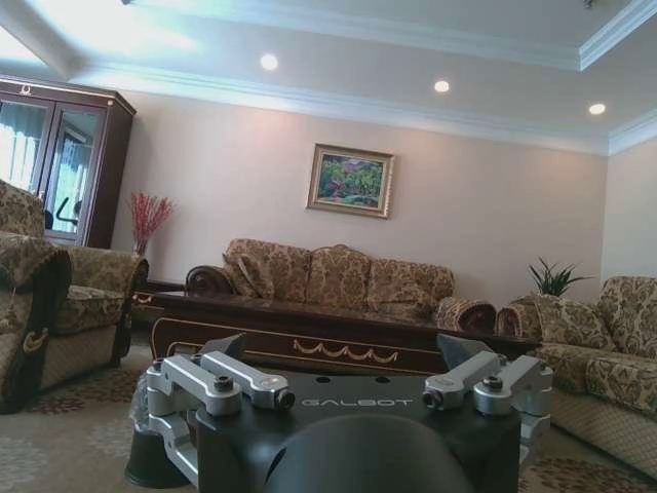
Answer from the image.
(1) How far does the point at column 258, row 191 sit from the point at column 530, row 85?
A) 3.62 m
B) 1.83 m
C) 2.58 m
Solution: C
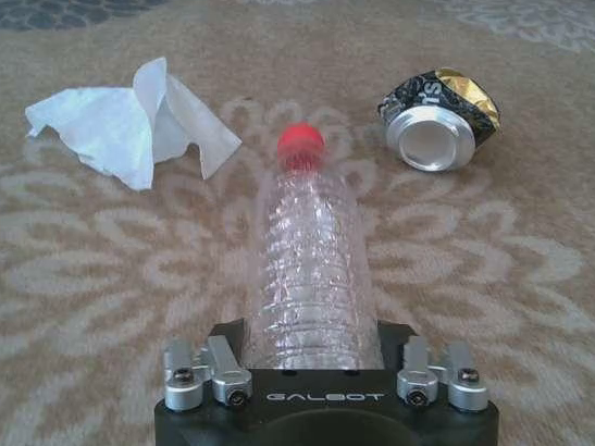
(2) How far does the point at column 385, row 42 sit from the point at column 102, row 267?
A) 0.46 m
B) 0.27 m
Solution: A
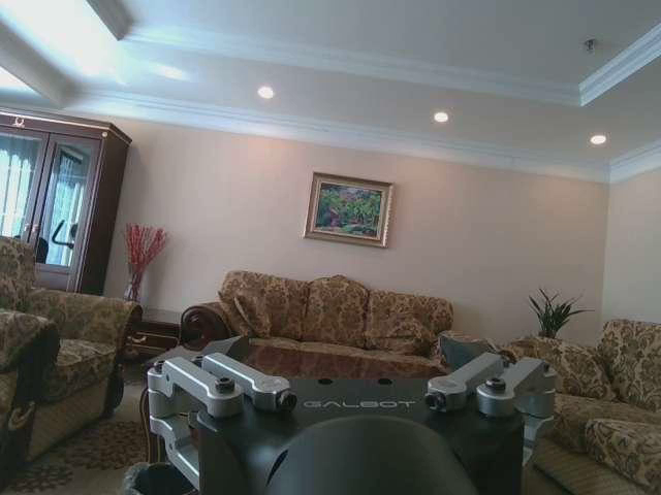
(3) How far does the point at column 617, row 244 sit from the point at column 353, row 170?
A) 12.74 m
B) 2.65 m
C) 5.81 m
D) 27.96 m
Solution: B
